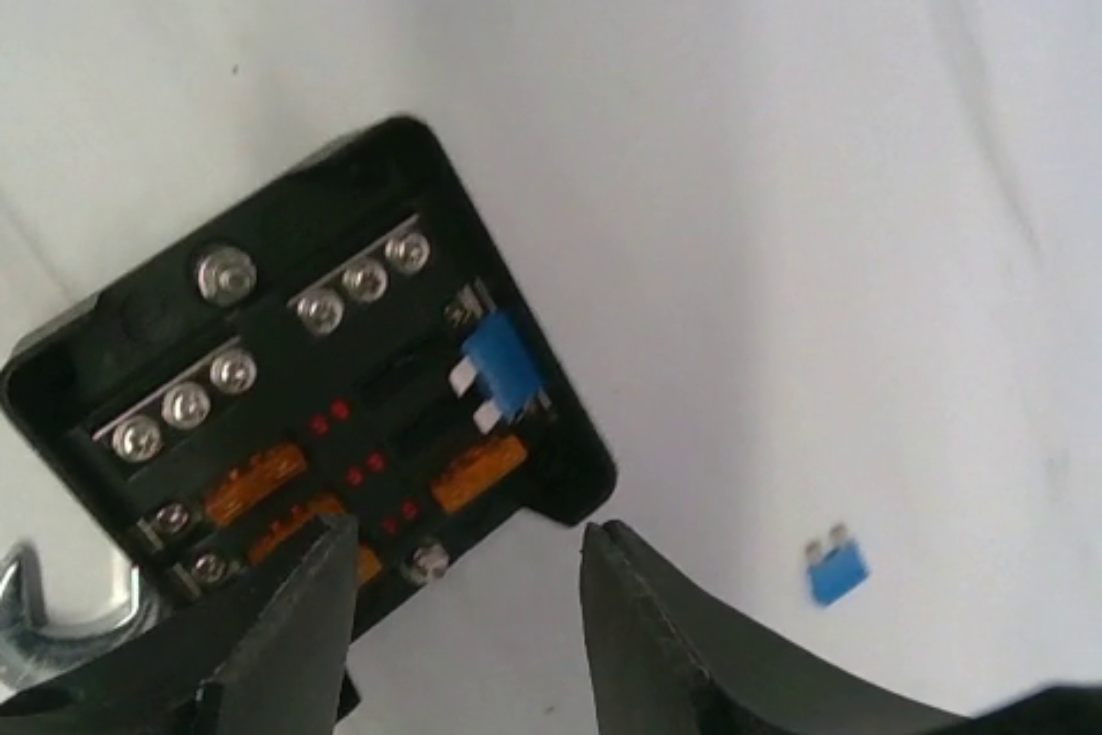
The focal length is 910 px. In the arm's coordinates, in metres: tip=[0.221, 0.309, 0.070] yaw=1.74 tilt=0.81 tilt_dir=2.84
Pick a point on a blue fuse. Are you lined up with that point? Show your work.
Blue fuse: at (835, 572)
Going straight down, the gripper lands at: (390, 495)
Error right in the picture ≈ 0.143 m
Error up in the picture ≈ -0.044 m
Picture right, in the arm's axes = (cos(yaw), sin(yaw)) = (cos(1.74), sin(1.74)) = (-0.168, 0.986)
Picture up, in the arm's axes = (-sin(yaw), cos(yaw)) = (-0.986, -0.168)
Move = error right × picture right + error up × picture up = 0.143 × (-0.168, 0.986) + (-0.044) × (-0.986, -0.168) = (0.019, 0.148) m
Goal = tip + move = (0.221, 0.309) + (0.019, 0.148) = (0.240, 0.457) m
Length of the move = √(0.019² + 0.148²) = 0.149 m
Lined up (within 0.02 m)? 0.149 ≥ 0.02, so no
